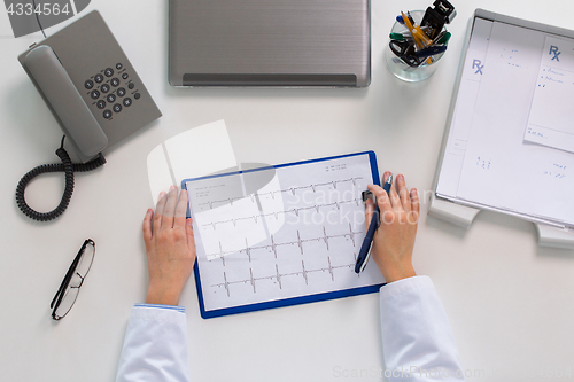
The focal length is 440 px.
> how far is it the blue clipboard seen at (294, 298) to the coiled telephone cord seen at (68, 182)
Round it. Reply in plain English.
The blue clipboard seen at (294, 298) and the coiled telephone cord seen at (68, 182) sit about 16 inches from each other.
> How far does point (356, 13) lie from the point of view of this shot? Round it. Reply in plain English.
Point (356, 13) sits 28 inches from the camera.
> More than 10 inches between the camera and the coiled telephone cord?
yep
